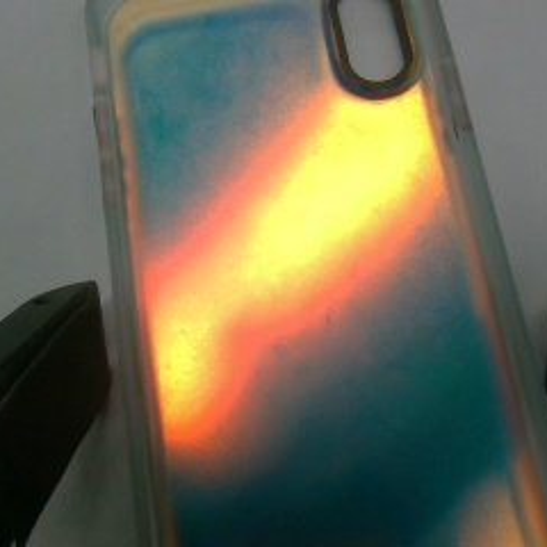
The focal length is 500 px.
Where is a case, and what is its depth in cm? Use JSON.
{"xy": [308, 299], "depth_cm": 9.0}
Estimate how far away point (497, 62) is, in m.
0.111
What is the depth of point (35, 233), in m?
0.103
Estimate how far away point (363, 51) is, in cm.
11.1
